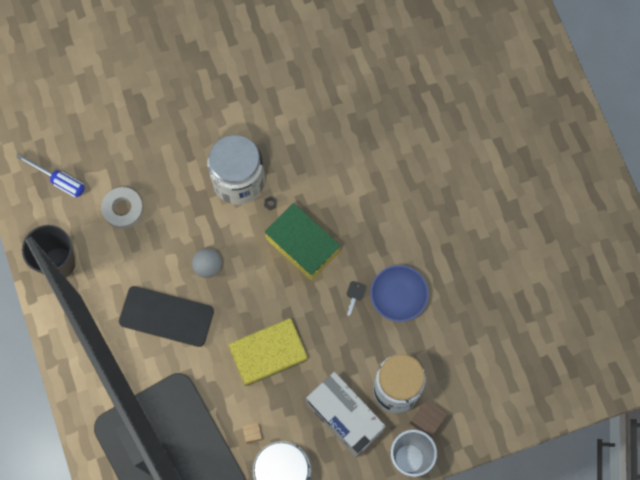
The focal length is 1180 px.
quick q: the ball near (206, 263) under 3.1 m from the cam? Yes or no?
Yes.
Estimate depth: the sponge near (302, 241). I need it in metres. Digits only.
1.88
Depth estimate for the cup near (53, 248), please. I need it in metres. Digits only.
1.91
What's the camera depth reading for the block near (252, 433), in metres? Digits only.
1.82
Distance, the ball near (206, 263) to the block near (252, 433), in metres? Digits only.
0.28
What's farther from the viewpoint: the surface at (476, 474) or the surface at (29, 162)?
surface at (476, 474)
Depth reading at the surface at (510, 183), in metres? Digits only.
1.95
